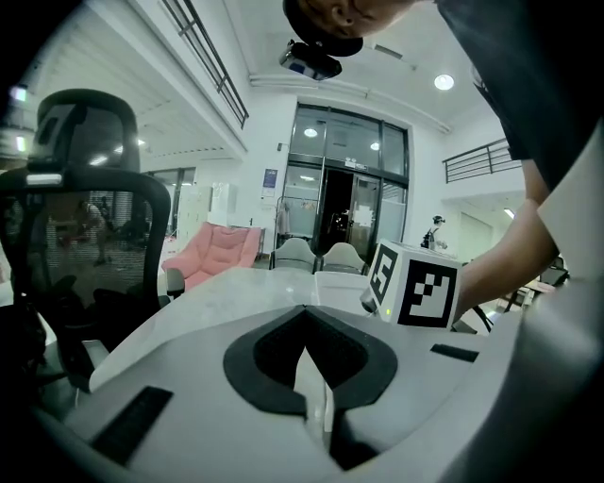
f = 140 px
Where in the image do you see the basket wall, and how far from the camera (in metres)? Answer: I don't see any basket wall in this image.
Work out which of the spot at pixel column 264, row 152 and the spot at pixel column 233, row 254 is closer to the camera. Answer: the spot at pixel column 233, row 254
